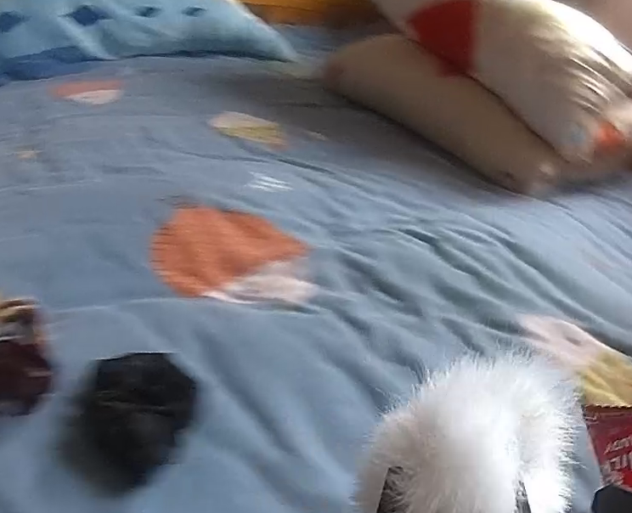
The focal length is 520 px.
1. I need to know which is nearer the camera, the blue bedspread at (194, 194) or the point at (251, 442). Use a full sentence.
Of the point at (251, 442) and the blue bedspread at (194, 194), the one nearer the lens is the point at (251, 442).
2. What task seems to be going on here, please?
The gripper seems to be handling or sorting small items lying on a bed.
3. How far is the spot at (132, 419) from me, looking through this camera in cm? Use a full sentence.
The z-distance from the camera to the spot at (132, 419) is 24.7 cm.
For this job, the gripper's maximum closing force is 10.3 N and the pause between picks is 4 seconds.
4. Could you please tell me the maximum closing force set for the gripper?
The maximum closing force is set to 10.3 N.
5. In this photo, does the point at (301, 324) lie less than 20 cm from the point the shot was taken from?
nope
6. Give me the range from the camera to the point at (577, 107). (Unit: cm) Use a full sentence.
The point at (577, 107) has a depth from the camera of 69.3 cm.
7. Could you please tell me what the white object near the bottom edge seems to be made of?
Fluffy white fur or faux fur.
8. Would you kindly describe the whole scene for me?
The photo shows a bed with a blue patterned cover and pillows towards the back. Along the front are a black object, a dark reddish item, something white and fluffy, and part of a red packet. The picture is somewhat blurry.
